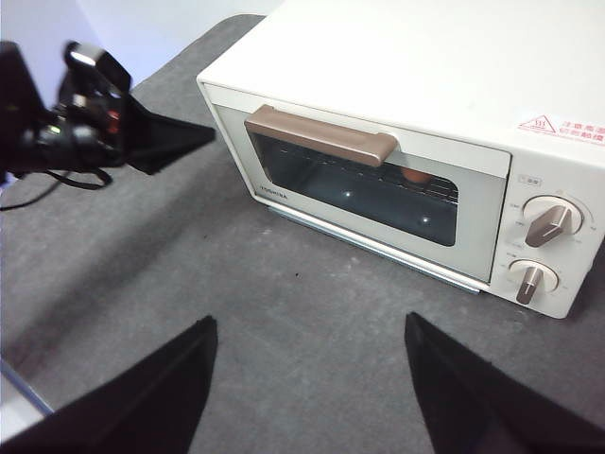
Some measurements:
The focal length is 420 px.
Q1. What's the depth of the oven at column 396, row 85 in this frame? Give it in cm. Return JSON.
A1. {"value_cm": 33.0}

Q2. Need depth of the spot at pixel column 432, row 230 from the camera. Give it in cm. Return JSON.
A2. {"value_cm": 46.0}

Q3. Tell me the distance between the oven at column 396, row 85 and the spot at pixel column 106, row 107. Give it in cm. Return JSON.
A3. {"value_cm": 25.4}

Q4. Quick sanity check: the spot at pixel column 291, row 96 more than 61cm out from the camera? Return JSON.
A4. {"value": false}

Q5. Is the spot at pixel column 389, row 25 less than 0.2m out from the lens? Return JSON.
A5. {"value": false}

